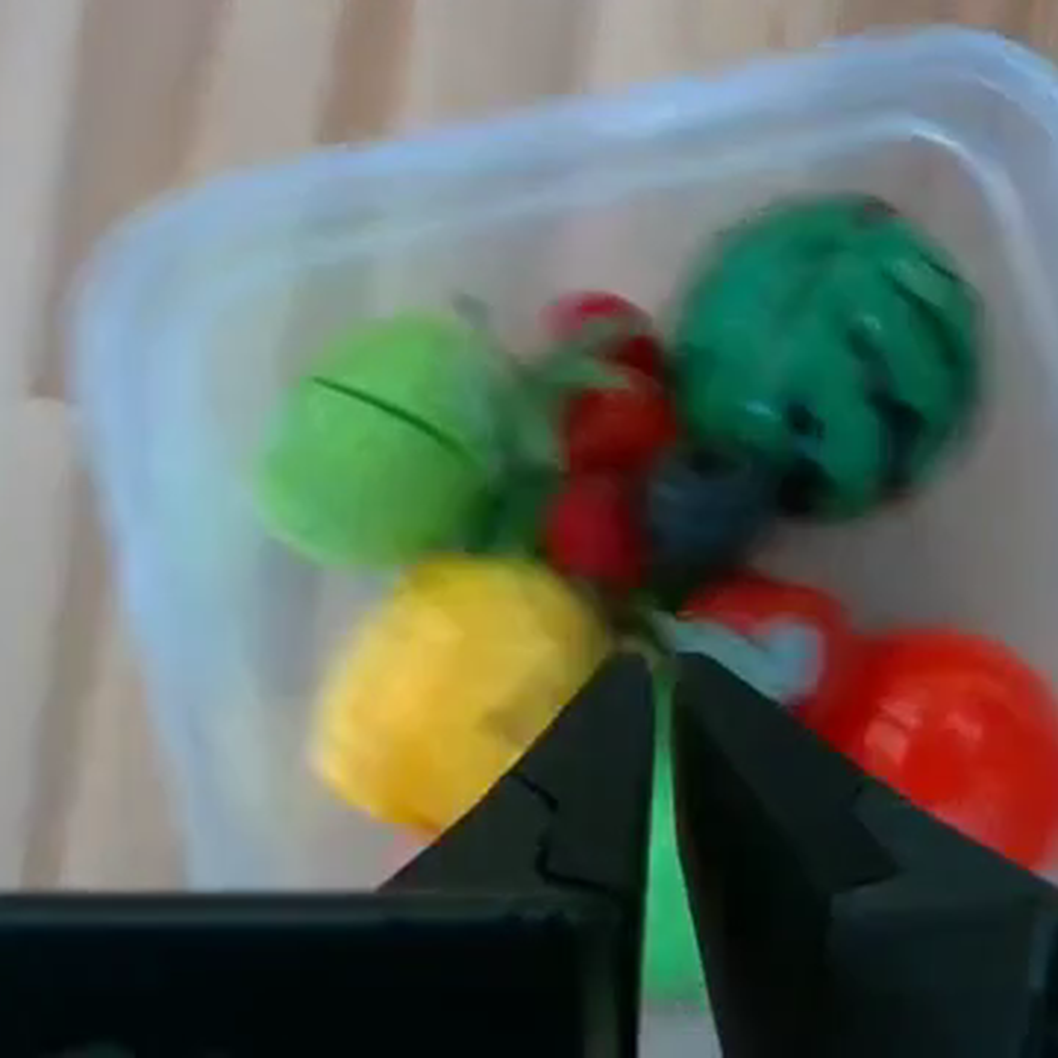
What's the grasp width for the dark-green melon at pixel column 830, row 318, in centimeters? 5.9 cm
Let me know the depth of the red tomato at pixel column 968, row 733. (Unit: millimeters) 165 mm
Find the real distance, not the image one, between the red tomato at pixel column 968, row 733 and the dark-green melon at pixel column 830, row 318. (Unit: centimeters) 7.8 cm
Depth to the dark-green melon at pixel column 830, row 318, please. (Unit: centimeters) 17.6 cm
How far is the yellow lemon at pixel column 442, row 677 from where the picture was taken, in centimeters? 16.4 cm
